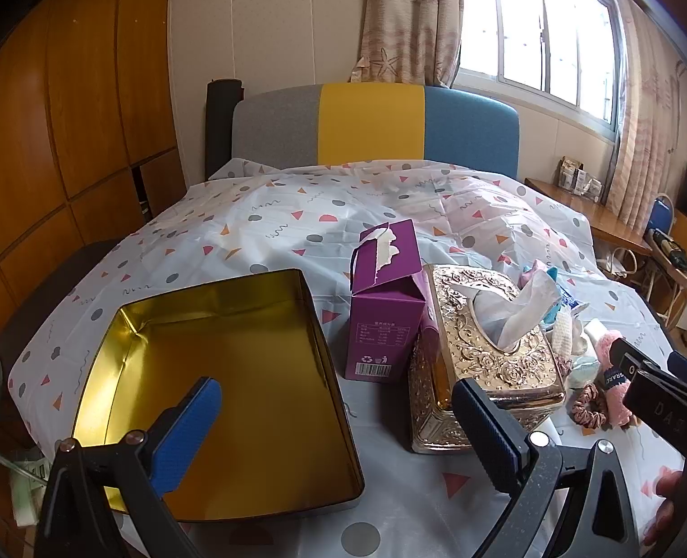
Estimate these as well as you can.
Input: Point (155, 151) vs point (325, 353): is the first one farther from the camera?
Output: yes
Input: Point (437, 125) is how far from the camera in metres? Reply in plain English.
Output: Its depth is about 0.83 metres.
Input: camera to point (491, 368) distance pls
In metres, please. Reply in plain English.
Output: Around 0.17 metres.
